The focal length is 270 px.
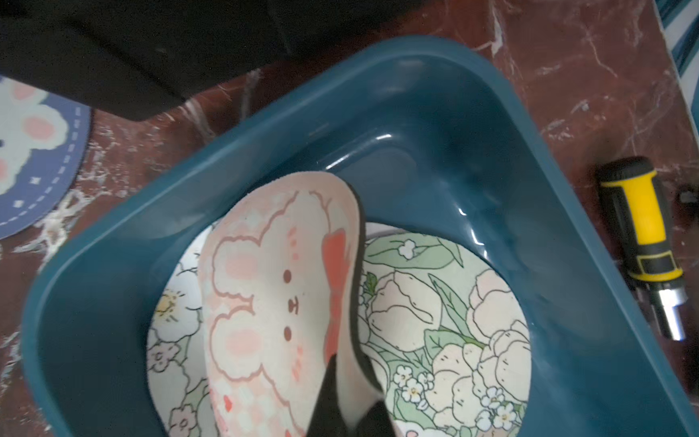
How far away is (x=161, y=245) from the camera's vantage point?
0.16 m

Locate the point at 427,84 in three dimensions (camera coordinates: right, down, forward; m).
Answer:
(0.039, -0.062, 0.134)

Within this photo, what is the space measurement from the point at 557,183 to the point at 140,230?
196 mm

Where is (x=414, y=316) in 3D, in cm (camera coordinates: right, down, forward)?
(4.3, 5.9, 17.9)

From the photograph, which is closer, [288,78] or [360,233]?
[360,233]

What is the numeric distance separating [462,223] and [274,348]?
0.446 ft

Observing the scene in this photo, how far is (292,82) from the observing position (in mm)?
188

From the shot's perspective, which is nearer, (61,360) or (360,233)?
(360,233)

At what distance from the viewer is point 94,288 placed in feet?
0.45

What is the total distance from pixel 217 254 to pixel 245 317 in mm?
41

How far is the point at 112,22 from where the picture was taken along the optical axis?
103 millimetres

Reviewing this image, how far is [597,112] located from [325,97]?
201mm

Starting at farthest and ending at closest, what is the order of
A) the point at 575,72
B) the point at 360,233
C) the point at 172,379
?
the point at 575,72 > the point at 172,379 > the point at 360,233

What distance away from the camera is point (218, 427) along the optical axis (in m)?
0.16

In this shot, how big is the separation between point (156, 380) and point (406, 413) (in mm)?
156

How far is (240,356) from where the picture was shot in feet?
0.49

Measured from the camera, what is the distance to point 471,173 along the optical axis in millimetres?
168

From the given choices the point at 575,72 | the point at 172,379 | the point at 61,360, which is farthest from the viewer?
the point at 575,72

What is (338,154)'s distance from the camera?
0.18 metres

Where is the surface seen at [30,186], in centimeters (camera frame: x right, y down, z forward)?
(-22.4, -2.1, 18.6)

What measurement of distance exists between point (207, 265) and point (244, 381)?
6.7 centimetres

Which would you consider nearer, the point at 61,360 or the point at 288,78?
the point at 61,360

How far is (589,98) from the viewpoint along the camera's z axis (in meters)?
0.19
